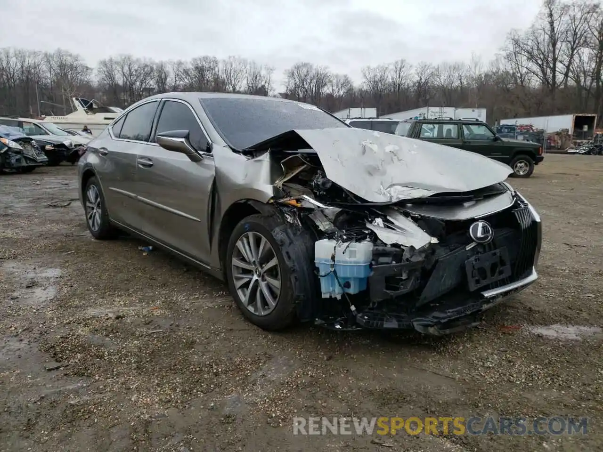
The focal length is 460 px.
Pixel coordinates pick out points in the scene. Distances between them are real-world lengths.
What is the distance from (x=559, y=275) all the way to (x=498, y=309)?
1.24m

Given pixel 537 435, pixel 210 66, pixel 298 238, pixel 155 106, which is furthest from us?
pixel 210 66

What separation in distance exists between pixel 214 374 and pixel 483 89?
77427 millimetres

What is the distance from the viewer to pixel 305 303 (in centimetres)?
265

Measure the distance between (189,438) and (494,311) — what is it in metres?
2.36

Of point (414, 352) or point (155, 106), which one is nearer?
point (414, 352)

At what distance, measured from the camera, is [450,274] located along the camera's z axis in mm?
2592

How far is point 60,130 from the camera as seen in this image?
1752 cm

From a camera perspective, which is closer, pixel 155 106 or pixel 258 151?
pixel 258 151

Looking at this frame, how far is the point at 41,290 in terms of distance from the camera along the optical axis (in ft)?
12.4

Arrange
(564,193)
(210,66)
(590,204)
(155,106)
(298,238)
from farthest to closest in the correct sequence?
(210,66), (564,193), (590,204), (155,106), (298,238)

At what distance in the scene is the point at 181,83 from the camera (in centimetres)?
7538

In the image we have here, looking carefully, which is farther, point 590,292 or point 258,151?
point 590,292

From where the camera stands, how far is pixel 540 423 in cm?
212

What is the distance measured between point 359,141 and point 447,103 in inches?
3021

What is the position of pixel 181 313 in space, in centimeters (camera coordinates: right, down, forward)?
(-88, 64, 335)

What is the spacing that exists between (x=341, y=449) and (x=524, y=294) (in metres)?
2.44

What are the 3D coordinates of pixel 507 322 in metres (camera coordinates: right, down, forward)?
(1.44, 0.68, 3.19)

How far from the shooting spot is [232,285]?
126 inches

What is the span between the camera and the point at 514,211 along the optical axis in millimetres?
2926

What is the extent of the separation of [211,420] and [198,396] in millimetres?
214

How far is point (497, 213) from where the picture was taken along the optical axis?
9.27 feet

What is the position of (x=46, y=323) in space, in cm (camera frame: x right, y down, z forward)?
(-177, 68, 316)
